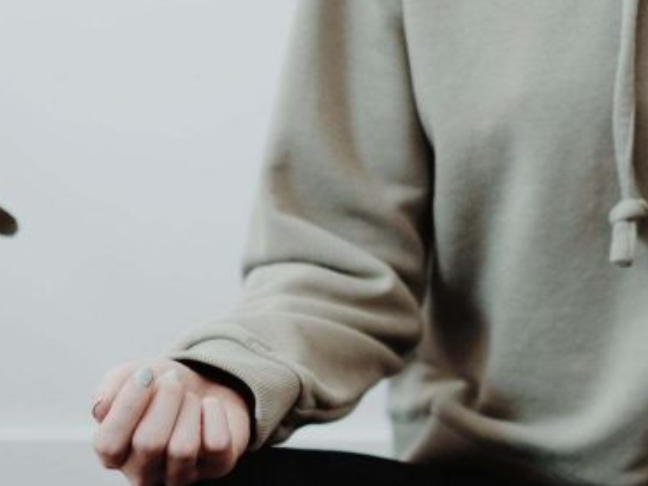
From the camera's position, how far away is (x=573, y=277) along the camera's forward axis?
3.44 ft

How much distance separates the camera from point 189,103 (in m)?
1.54

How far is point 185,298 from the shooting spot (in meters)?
1.56

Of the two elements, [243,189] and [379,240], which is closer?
[379,240]

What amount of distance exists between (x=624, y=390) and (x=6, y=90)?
2.47 feet

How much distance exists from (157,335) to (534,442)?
1.98ft

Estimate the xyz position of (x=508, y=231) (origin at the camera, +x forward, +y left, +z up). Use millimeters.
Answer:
(1059, -119, 7)

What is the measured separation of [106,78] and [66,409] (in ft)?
1.09

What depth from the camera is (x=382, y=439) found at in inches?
62.6

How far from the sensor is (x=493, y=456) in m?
1.08

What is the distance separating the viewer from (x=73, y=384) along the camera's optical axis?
1.58 metres

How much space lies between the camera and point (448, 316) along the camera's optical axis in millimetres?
1129

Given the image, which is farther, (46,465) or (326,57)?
(46,465)

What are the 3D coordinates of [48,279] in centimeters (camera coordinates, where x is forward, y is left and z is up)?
(157, 27, -4)

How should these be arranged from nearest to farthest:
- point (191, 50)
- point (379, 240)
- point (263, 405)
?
point (263, 405), point (379, 240), point (191, 50)

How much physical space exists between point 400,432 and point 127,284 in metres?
0.51

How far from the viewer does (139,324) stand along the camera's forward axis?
1.57 meters

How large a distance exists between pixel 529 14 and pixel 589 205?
13 cm

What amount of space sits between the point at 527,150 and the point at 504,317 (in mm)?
110

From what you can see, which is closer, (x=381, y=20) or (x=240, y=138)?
(x=381, y=20)

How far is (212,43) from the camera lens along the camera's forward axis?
1532mm

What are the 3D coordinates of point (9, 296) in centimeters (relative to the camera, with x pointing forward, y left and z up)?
(157, 31, -5)

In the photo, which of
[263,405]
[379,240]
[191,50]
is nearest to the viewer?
[263,405]
